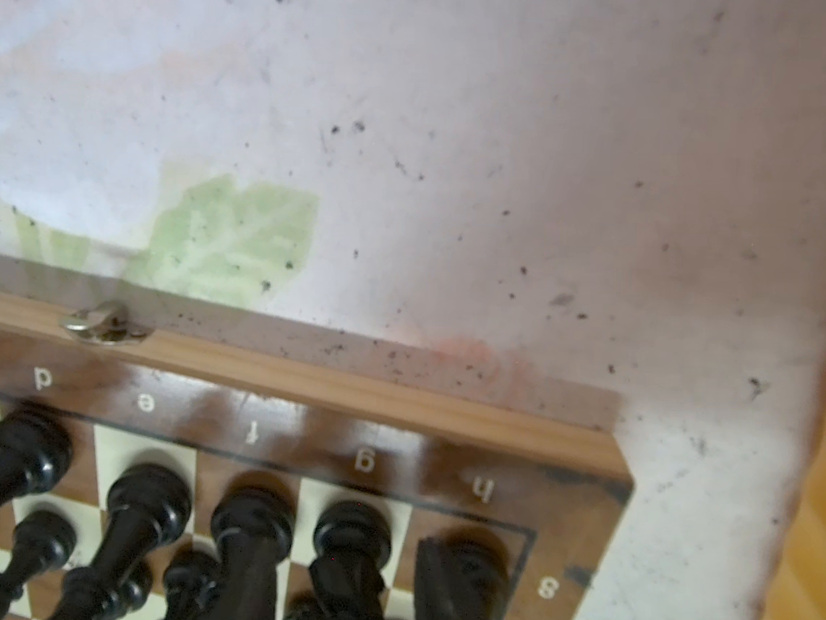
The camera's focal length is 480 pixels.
Is nudging the black pawn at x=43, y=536 to the left in the camera frame the way to close the gap between it and the gripper?
Answer: no
If the gripper pushed the black pawn sideways away from itself, which way would the black pawn slide, right or left, from the camera's view?
Answer: left
Moving the glossy black plastic chessman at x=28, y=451 away from the photo's centre by pulling: which side is the puller on, left or right?
Answer: left
